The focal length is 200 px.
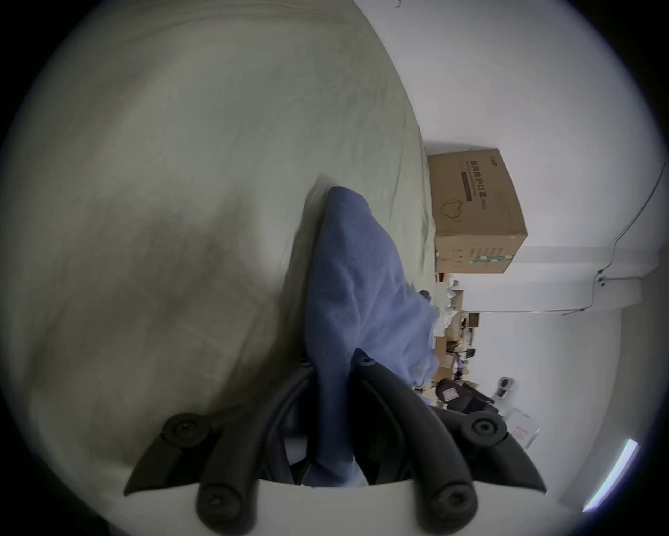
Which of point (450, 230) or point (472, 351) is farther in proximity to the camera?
point (472, 351)

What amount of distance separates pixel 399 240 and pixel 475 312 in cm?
286.1

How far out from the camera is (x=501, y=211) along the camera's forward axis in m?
0.723

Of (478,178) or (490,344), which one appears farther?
(490,344)

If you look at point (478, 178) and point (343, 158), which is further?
point (478, 178)

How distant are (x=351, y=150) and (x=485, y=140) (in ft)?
4.160

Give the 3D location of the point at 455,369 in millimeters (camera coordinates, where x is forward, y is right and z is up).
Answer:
(1436, 1091, -912)

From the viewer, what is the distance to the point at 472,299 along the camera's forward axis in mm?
2360

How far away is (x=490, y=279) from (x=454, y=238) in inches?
81.66

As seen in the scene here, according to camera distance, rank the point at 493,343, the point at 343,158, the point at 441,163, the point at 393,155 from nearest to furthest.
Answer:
1. the point at 343,158
2. the point at 393,155
3. the point at 441,163
4. the point at 493,343

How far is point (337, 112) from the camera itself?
121 millimetres

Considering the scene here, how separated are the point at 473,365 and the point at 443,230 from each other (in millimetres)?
2318

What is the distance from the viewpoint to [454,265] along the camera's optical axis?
1.101 meters

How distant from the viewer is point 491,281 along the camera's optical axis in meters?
2.183

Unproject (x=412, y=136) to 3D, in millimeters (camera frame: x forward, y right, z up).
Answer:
(469, 227, 386)

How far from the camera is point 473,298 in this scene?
2344mm

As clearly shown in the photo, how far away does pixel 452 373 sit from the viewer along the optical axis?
139.6cm

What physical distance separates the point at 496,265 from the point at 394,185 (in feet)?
3.815

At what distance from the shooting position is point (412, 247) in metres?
0.340

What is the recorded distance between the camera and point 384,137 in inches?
8.73

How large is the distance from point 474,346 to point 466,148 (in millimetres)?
2431

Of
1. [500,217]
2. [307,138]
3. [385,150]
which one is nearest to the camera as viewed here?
[307,138]

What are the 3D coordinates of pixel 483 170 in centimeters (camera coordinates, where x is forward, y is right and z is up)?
(82.8, 84.2, 56.1)
